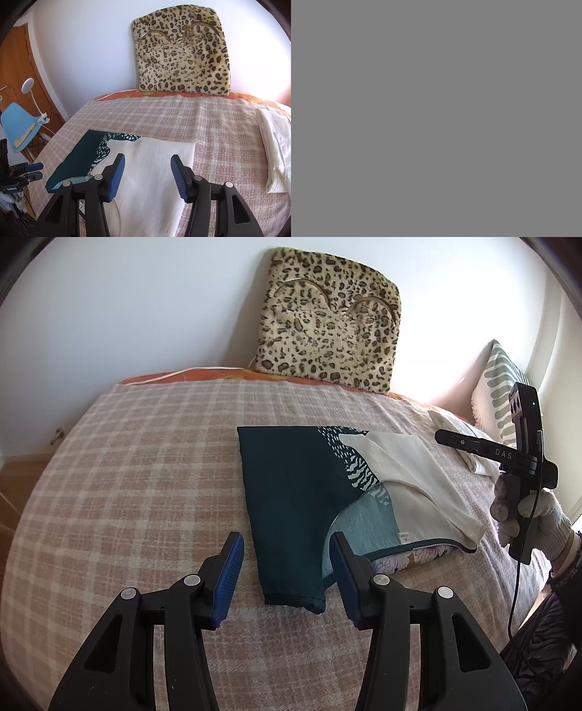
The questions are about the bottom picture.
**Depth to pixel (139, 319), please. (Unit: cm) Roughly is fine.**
39 centimetres.

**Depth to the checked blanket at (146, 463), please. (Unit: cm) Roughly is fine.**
23 centimetres.

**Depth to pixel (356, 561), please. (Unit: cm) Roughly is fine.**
9 centimetres.

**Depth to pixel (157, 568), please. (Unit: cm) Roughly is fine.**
15 centimetres.

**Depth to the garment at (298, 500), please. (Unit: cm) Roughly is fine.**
21 centimetres.

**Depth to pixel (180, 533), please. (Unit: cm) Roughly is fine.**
18 centimetres.

